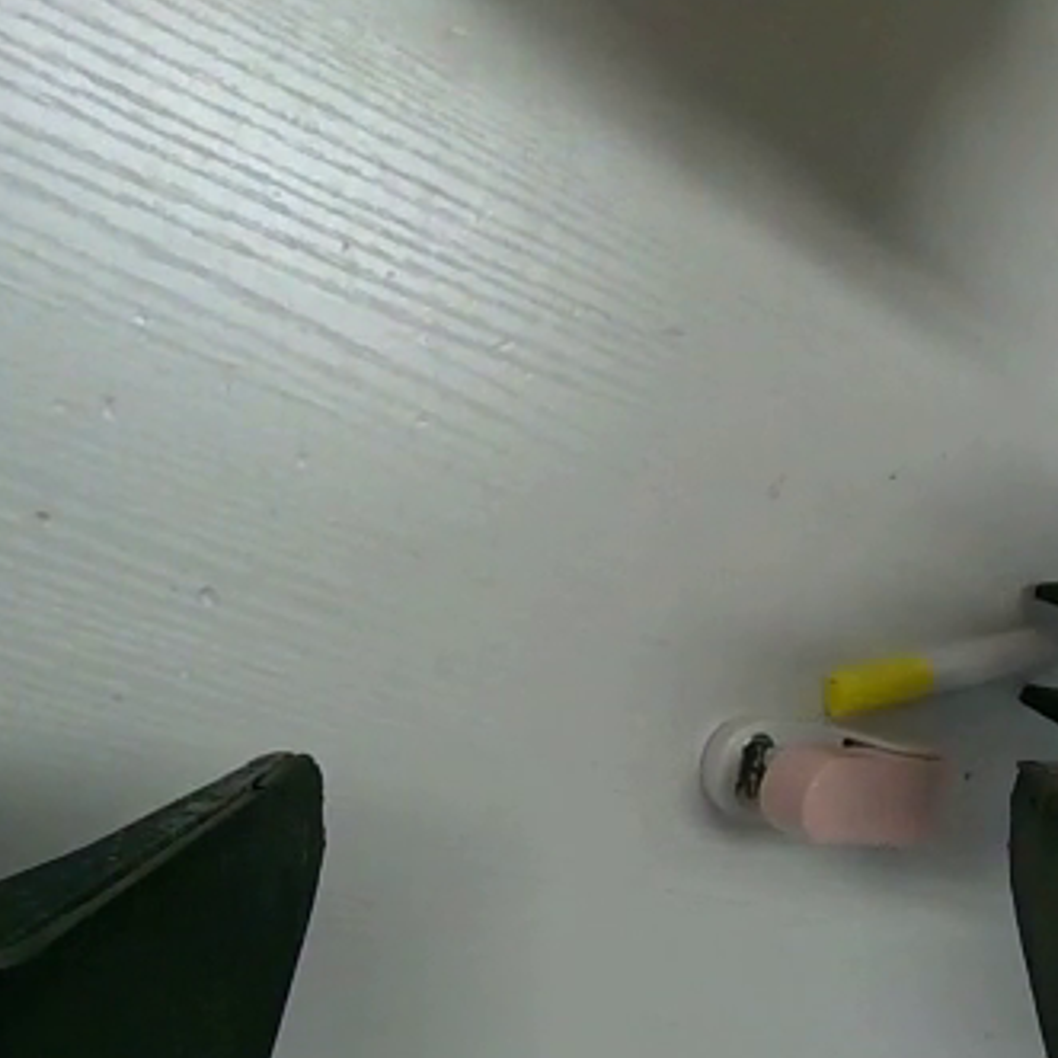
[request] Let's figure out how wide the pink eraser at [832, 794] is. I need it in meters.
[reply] 0.025 m
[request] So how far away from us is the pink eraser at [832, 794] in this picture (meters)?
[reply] 0.306 m
